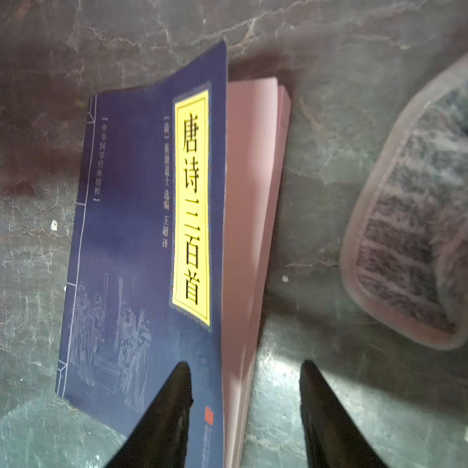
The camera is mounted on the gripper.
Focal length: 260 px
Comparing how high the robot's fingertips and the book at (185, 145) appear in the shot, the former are lower.
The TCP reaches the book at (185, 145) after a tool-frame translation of 1 inch left, 3 inches up and 2 inches forward.
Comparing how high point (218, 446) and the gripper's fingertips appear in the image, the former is lower.
